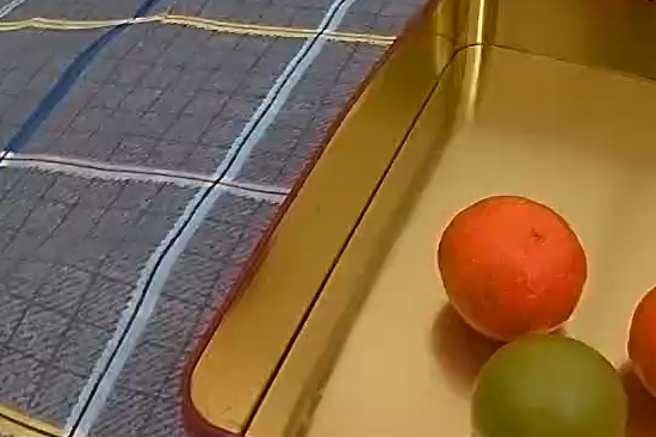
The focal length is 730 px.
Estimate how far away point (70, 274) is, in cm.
22.8
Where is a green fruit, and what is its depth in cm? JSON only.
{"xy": [546, 406], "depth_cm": 16.4}
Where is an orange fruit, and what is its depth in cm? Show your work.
Pixel: (513, 266)
Opposite edges: (444, 289), (579, 243)
Apparent span = sqrt((579 - 444)**2 + (289 - 243)**2) = 143 px
Actual span ~ 4.0 cm
Depth = focal length * actual span / apparent span = 730 * 4.0 / 143 = 20.4 cm
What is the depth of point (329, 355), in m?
0.209
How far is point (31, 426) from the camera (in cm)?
19.7
